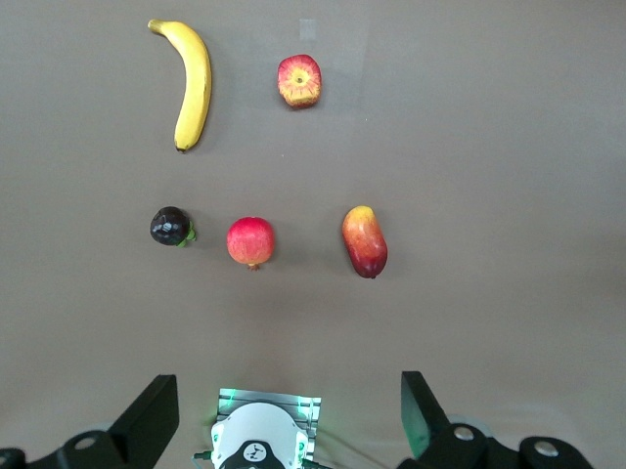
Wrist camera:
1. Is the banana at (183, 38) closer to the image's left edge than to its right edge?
Yes.
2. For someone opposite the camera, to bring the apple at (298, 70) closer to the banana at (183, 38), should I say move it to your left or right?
Right.
